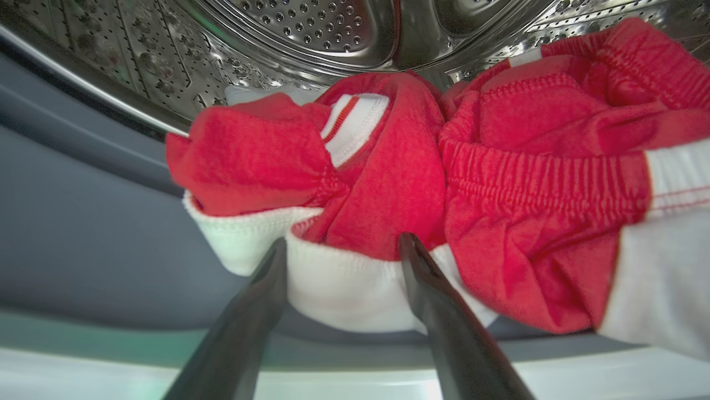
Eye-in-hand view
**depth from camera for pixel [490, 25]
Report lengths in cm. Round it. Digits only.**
29

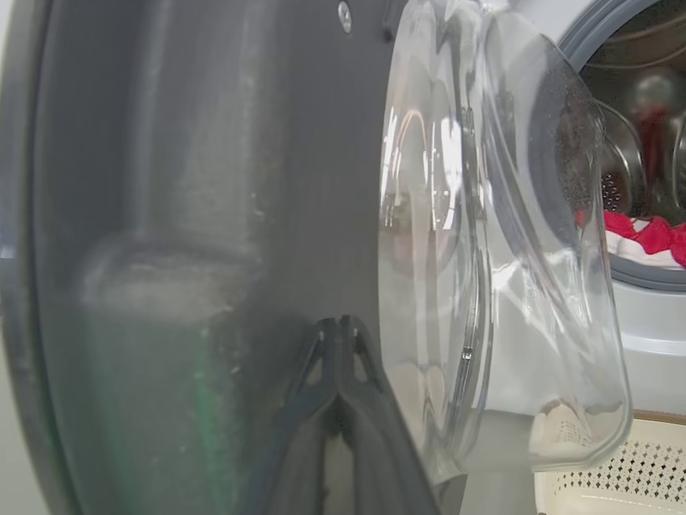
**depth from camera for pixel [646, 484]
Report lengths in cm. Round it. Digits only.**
49

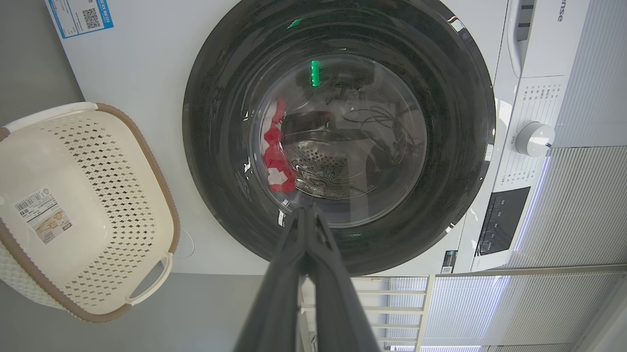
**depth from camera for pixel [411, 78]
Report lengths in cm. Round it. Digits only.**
32

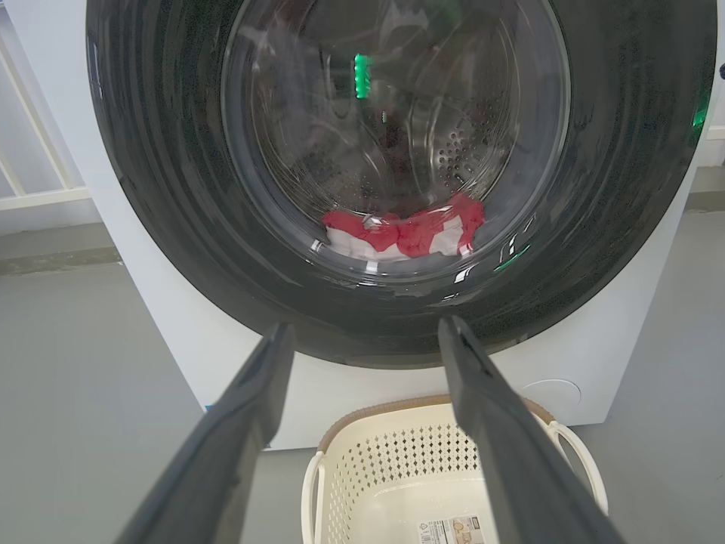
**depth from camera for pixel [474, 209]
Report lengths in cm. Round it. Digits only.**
38

